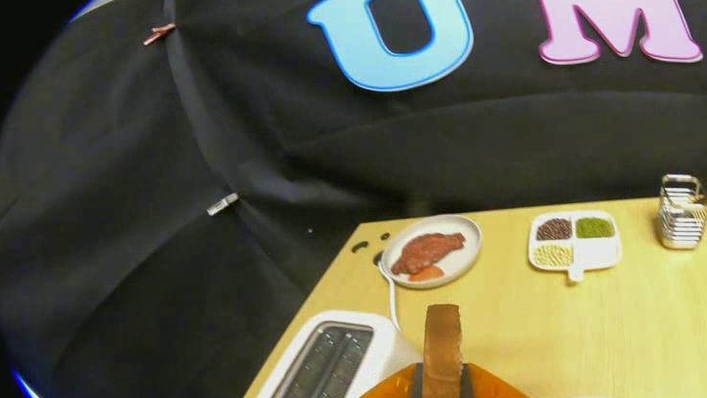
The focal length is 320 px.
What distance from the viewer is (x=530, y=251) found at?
464 millimetres

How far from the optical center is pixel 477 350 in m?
0.35

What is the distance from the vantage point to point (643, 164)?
45.6 cm

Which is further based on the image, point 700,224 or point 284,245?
point 284,245

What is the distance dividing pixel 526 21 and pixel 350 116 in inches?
17.60

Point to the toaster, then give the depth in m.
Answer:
(322,377), 0.253 m

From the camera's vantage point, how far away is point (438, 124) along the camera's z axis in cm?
64.6

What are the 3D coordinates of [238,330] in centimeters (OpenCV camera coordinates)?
(-37.7, 42.4, 84.7)

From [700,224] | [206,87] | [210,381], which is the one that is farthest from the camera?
[206,87]

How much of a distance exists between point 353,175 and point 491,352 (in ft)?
1.94

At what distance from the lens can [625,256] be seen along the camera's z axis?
358 mm

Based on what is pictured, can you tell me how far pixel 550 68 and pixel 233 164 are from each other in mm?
859

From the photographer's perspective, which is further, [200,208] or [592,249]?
[200,208]

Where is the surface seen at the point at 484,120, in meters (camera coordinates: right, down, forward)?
(0.256, -0.193, 0.594)

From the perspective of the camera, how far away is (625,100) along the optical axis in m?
0.42

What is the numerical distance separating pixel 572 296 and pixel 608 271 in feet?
0.27

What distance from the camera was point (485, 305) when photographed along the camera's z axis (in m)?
0.42

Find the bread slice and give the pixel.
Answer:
[443, 366]

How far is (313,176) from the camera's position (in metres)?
0.88
